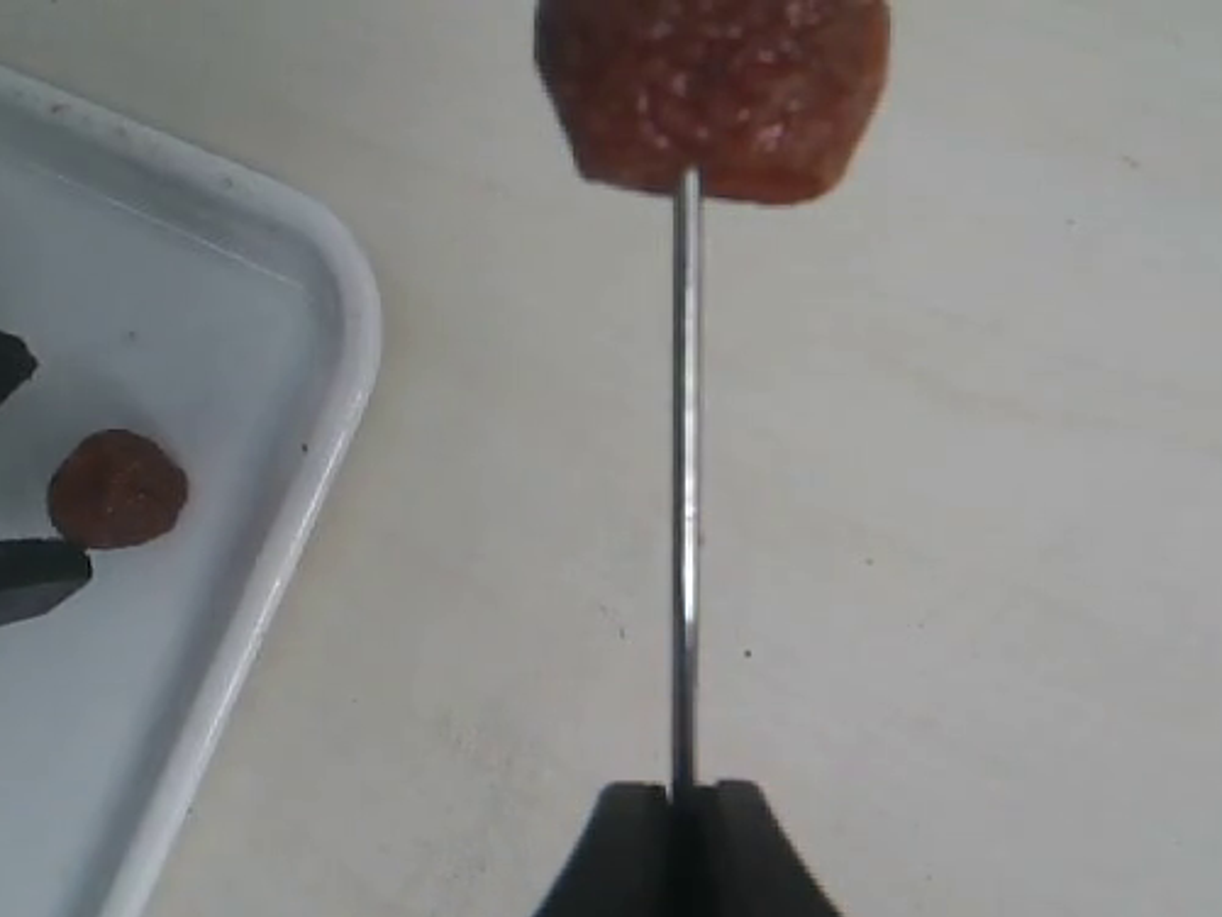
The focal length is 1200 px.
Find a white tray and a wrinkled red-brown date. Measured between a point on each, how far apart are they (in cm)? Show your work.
White tray: at (193, 306), depth ≈ 23.5 cm
Wrinkled red-brown date: at (752, 91), depth ≈ 9.8 cm
Gap across the image ≈ 10.0 cm
Depth gap = 23.5 − 9.8 = 13.7 cm
Total distance = √(gap across the image² + depth gap²) = √(10.0² + 13.7²) = 17.0 cm
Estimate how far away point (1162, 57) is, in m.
0.184
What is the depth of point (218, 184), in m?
0.236
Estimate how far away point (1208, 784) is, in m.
0.176
